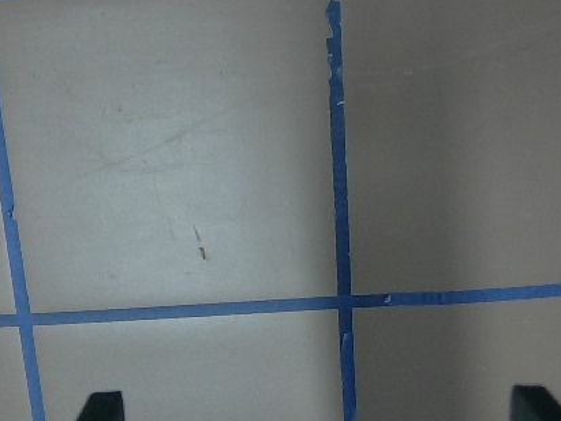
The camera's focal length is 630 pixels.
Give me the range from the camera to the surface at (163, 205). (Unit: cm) about 45.8 centimetres
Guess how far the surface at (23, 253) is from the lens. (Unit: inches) about 18.4 inches
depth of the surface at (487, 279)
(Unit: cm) about 47.3 centimetres
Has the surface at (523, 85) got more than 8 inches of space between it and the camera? yes
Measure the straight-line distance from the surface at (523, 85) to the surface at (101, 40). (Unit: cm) about 29.2 centimetres
